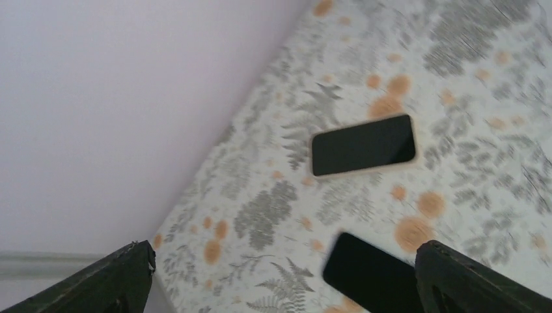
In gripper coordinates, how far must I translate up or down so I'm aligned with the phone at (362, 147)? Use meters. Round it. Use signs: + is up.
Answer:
-0.08
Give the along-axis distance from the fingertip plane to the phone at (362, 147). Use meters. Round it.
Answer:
0.29
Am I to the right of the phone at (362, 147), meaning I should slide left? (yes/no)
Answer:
No
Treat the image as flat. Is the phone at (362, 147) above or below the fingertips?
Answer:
Above
